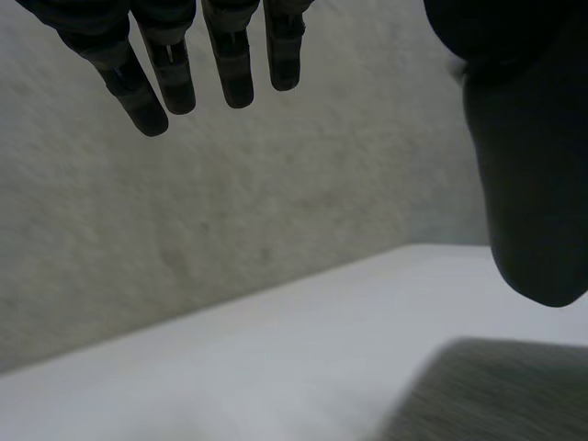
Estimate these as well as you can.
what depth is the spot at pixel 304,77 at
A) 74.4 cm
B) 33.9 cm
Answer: A) 74.4 cm
